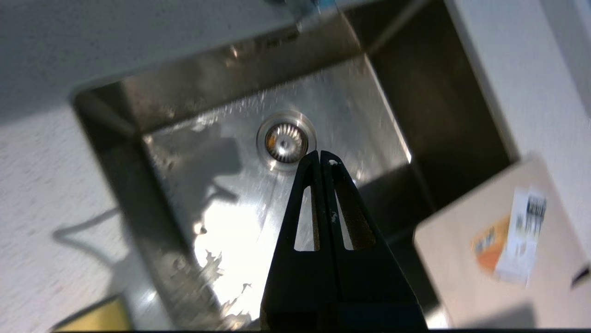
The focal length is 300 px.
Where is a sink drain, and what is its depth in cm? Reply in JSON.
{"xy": [286, 135], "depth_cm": 57.6}
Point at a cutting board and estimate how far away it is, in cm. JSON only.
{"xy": [485, 302], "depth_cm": 42.1}
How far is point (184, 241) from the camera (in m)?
0.524
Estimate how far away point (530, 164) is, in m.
0.465
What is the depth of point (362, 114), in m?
0.613
